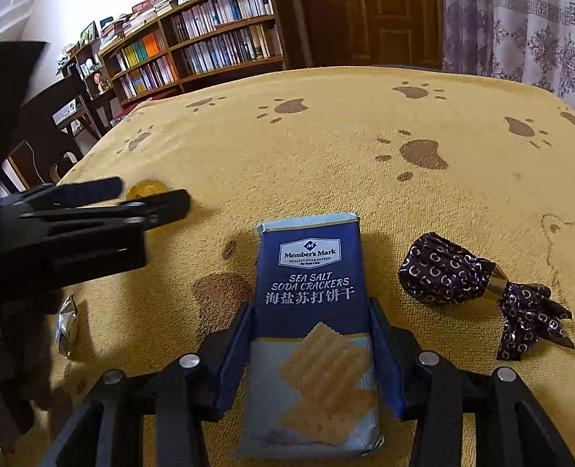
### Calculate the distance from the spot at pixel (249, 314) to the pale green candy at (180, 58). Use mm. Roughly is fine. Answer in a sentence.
I'd need a view that shows the pale green candy, and this one doesn't.

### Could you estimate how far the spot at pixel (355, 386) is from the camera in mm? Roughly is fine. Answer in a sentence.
That's 87 mm.

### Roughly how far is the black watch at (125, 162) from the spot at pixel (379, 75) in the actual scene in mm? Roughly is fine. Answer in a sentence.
I don't see any black watch in this image.

